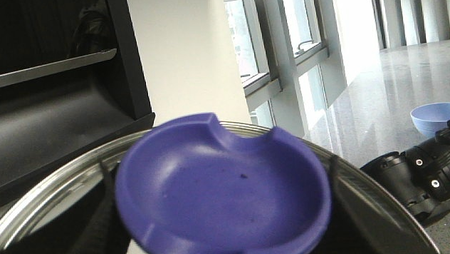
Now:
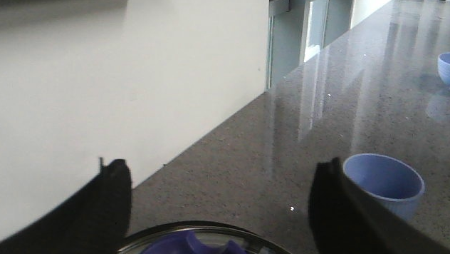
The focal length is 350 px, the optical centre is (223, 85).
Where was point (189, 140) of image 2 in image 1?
hidden
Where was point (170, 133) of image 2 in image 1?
hidden
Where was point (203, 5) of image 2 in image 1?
hidden
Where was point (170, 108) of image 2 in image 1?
hidden
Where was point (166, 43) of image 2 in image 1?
hidden
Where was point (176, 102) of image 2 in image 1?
hidden
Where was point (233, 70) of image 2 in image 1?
hidden
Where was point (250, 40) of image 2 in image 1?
hidden
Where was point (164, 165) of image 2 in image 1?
out of view
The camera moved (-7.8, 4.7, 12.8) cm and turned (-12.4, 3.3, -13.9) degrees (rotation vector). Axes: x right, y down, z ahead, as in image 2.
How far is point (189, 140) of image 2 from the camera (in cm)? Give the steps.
In image 1: hidden, so can't triangulate
Depth by eye ≈ 60.2 cm
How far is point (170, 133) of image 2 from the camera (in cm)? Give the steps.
In image 1: hidden, so can't triangulate
Depth by eye ≈ 55.2 cm
